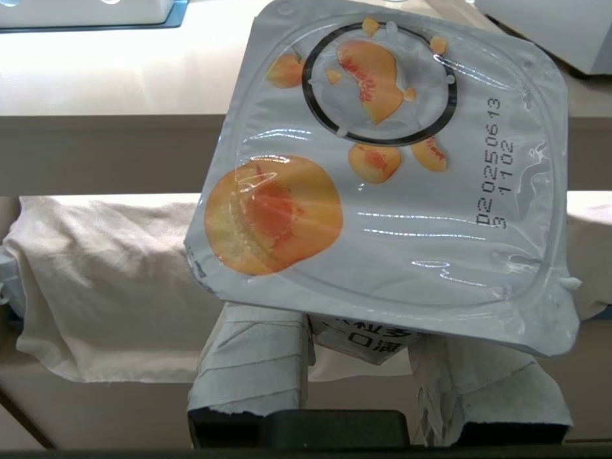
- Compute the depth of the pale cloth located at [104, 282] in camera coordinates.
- about 764 mm
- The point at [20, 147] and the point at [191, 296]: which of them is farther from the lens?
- the point at [191, 296]
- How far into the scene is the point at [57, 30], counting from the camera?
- about 645 mm
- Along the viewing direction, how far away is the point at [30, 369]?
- about 777 mm
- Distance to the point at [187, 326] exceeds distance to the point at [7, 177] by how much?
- about 304 mm
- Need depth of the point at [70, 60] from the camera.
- about 550 mm
